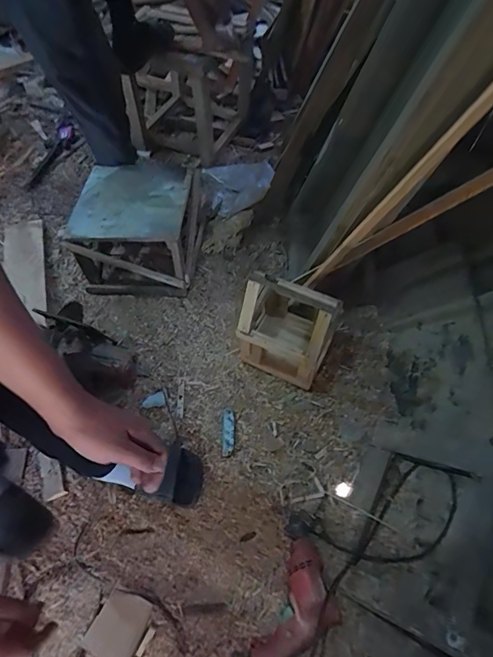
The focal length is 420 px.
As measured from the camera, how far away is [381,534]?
888 millimetres

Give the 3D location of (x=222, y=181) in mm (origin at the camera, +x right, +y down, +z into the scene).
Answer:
(-90, -540, 1544)

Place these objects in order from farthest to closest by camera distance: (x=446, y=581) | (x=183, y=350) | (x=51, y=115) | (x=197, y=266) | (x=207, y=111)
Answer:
(x=51, y=115), (x=207, y=111), (x=197, y=266), (x=183, y=350), (x=446, y=581)

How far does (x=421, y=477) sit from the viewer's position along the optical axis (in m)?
0.93

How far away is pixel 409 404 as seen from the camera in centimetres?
102.5

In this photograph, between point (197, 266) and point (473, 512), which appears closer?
point (473, 512)

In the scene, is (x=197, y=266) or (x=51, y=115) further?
(x=51, y=115)

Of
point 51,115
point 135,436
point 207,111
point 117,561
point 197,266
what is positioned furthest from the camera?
point 51,115

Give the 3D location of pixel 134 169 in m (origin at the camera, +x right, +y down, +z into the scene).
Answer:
(-0.326, -0.462, 1.224)

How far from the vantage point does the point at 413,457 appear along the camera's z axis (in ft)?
3.02

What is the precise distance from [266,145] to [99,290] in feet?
3.12

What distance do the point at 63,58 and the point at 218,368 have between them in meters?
0.80

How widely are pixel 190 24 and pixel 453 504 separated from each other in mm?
1580

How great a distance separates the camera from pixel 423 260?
132.7 centimetres

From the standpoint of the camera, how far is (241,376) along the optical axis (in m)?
1.12

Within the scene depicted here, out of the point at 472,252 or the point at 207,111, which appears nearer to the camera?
the point at 472,252

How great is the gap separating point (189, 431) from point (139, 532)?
24.0 cm

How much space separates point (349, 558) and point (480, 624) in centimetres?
24.5

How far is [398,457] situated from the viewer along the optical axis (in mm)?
941

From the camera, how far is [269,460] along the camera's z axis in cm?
98.2

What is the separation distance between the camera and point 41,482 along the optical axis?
0.98 meters

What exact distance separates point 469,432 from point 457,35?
2.409 feet

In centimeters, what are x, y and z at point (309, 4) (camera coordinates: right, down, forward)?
(29.8, -153.3, 198.7)
